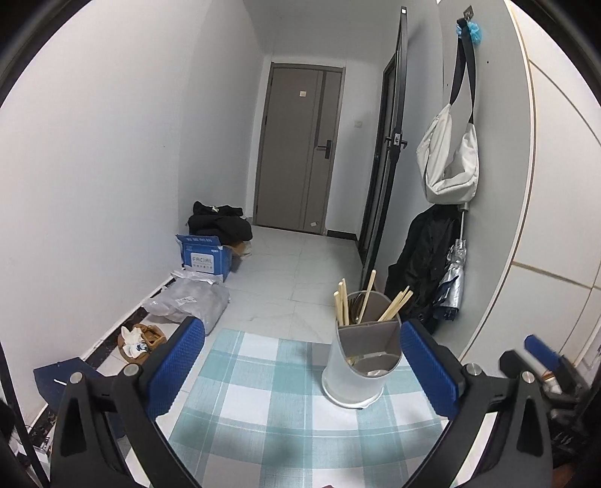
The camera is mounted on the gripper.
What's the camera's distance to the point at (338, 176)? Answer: 238.6 cm
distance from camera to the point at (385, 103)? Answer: 174.8 cm
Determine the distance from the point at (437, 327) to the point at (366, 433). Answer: 48.5 cm
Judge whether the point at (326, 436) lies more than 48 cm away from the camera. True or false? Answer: false
